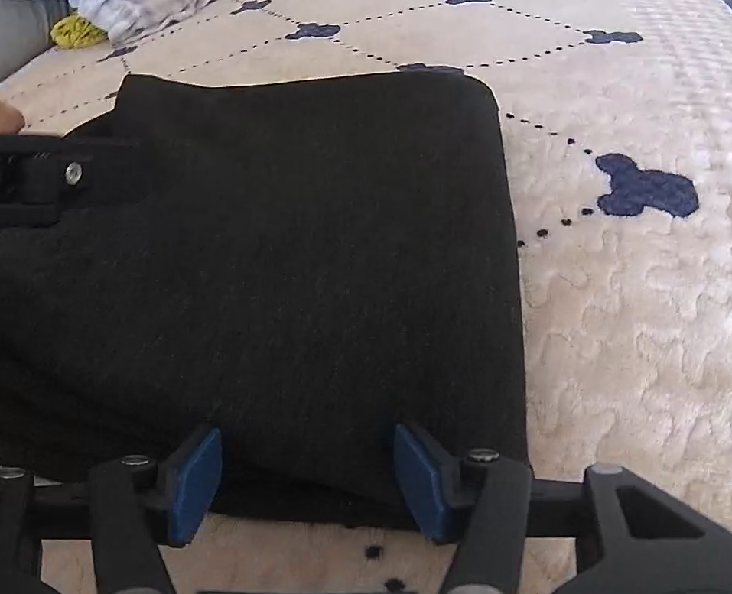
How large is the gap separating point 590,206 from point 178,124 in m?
0.214

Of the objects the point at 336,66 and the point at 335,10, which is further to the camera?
the point at 335,10

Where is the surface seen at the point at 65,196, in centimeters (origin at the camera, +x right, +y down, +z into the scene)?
(-8.1, -2.8, 13.8)

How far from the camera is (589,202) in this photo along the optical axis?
0.864 ft

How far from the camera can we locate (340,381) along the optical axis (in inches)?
6.48

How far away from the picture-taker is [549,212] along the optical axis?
0.262 m

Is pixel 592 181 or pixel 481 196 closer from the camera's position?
pixel 481 196

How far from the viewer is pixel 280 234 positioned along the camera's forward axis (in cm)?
21.3

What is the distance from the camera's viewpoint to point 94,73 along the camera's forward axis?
0.617 m

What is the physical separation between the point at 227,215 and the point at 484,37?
376mm

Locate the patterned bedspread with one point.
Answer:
(696, 352)

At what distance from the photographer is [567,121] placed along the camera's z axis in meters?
0.326

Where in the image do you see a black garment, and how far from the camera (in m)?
(277,254), 0.203 m

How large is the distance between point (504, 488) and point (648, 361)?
0.134 metres

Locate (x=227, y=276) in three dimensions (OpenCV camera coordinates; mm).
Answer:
(-47, -7, 189)

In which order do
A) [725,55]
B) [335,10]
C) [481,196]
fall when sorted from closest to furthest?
[481,196] < [725,55] < [335,10]

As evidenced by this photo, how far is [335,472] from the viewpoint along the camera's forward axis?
137 mm

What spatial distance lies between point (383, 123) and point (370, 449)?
0.575 ft

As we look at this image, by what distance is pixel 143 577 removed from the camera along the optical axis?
0.058 metres
